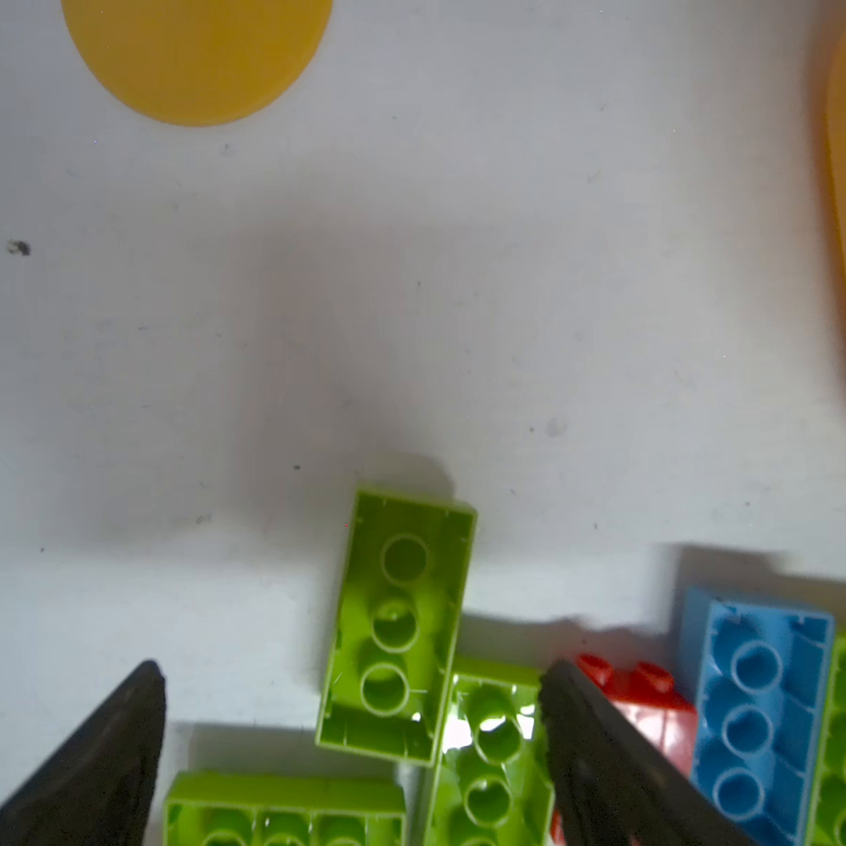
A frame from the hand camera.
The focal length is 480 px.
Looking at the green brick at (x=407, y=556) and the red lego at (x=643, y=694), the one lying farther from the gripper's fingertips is the red lego.
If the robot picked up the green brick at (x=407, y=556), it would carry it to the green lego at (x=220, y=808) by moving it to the left in the frame.
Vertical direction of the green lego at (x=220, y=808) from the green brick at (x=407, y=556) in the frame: down
